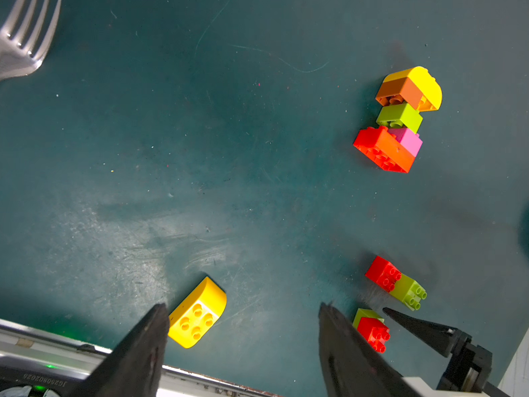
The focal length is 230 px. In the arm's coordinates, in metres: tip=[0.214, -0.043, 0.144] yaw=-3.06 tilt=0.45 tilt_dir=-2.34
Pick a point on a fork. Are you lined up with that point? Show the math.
Fork: pixel (15, 60)
Spot straight below the gripper: (199, 223)
Gap right in the image ≈ -0.122 m
Gap up in the image ≈ 0.124 m
Image right, in the arm's axes = (cos(yaw), sin(yaw)) = (cos(-3.06), sin(-3.06)) = (-0.997, -0.082)
Image up, in the arm's axes = (-sin(yaw), cos(yaw)) = (0.082, -0.997)
Move = gap right × image right + gap up × image up = -0.122 × (-0.997, -0.082) + 0.124 × (0.082, -0.997) = (0.132, -0.114) m
New position = tip + move = (0.214, -0.043) + (0.132, -0.114) = (0.346, -0.157) m
Length of the move = √(0.132² + (-0.114)²) = 0.174 m
Lined up (within 0.02 m)? 0.174 ≥ 0.02, so no
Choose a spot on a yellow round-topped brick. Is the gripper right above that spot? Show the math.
Yellow round-topped brick: pixel (196, 314)
Spot straight below the gripper: (199, 223)
Gap right in the image ≈ -0.008 m
Gap up in the image ≈ -0.078 m
Image right, in the arm's axes = (cos(yaw), sin(yaw)) = (cos(-3.06), sin(-3.06)) = (-0.997, -0.082)
Image up, in the arm's axes = (-sin(yaw), cos(yaw)) = (0.082, -0.997)
Move = gap right × image right + gap up × image up = -0.008 × (-0.997, -0.082) + (-0.078) × (0.082, -0.997) = (0.002, 0.078) m
New position = tip + move = (0.214, -0.043) + (0.002, 0.078) = (0.216, 0.035) m
Length of the move = √(0.002² + 0.078²) = 0.078 m
Lined up (within 0.02 m)? 0.078 ≥ 0.02, so no
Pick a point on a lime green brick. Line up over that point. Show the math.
Lime green brick: pixel (397, 116)
Spot straight below the gripper: (199, 223)
Gap right in the image ≈ 0.209 m
Gap up in the image ≈ 0.097 m
Image right, in the arm's axes = (cos(yaw), sin(yaw)) = (cos(-3.06), sin(-3.06)) = (-0.997, -0.082)
Image up, in the arm's axes = (-sin(yaw), cos(yaw)) = (0.082, -0.997)
Move = gap right × image right + gap up × image up = 0.209 × (-0.997, -0.082) + 0.097 × (0.082, -0.997) = (-0.200, -0.114) m
New position = tip + move = (0.214, -0.043) + (-0.200, -0.114) = (0.014, -0.157) m
Length of the move = √((-0.200)² + (-0.114)²) = 0.230 m
Lined up to begin with (within 0.02 m)? 0.230 ≥ 0.02, so no
